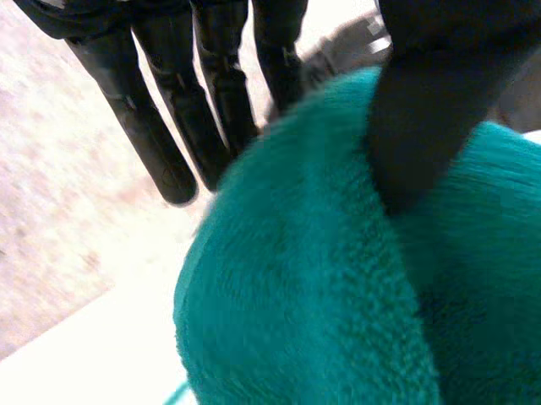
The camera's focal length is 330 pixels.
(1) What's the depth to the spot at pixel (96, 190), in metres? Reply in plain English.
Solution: The distance from the camera to the spot at pixel (96, 190) is 0.647m.
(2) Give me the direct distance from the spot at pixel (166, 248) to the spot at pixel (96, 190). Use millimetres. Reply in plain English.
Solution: The spot at pixel (96, 190) lies at a distance from the spot at pixel (166, 248) of about 193mm.
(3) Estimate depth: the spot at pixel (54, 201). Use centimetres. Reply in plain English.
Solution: The distance between the lens and the spot at pixel (54, 201) is 58.6cm.
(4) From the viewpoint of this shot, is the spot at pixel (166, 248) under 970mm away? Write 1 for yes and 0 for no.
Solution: 1
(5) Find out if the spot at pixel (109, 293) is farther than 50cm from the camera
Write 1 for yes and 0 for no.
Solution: 1
